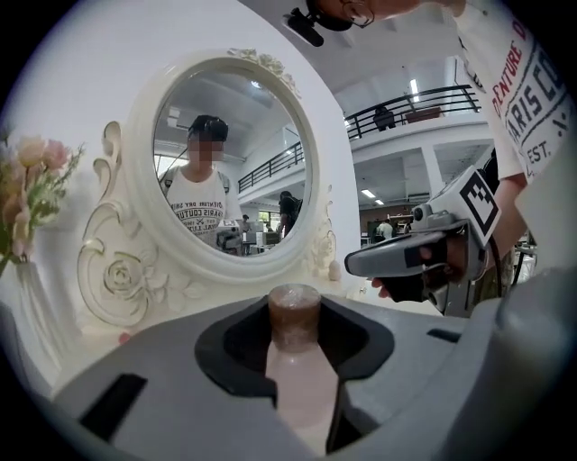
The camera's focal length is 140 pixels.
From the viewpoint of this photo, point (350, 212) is 72 centimetres away.
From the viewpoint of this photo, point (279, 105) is 38 centimetres away.
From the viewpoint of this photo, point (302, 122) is 43 centimetres away.
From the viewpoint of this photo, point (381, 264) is 12 centimetres away.
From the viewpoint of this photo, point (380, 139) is 205 centimetres away.
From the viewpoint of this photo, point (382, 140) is 203 centimetres away.
